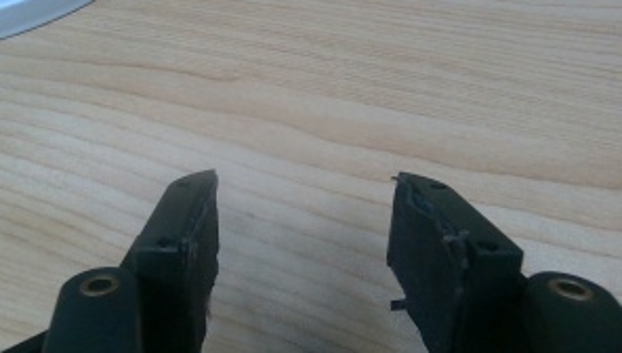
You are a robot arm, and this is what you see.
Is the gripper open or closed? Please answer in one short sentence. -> The gripper is open.
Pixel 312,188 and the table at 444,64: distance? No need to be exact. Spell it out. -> eight centimetres
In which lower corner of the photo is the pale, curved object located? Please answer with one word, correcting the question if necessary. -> Upper-left
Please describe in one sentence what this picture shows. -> The picture shows two dark gripper fingers above a light wood-grain surface, with part of a pale, curved object visible in the upper left corner.
